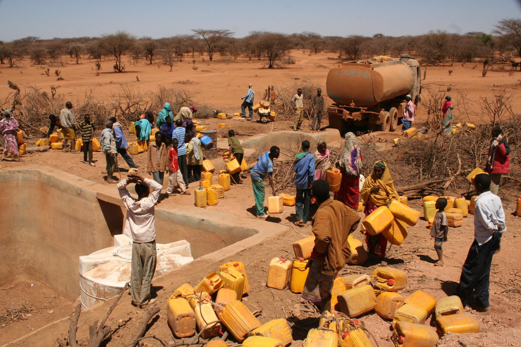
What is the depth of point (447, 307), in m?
4.086
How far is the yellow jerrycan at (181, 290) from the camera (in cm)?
451.2
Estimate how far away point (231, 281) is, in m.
4.566
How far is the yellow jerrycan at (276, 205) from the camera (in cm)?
767.2
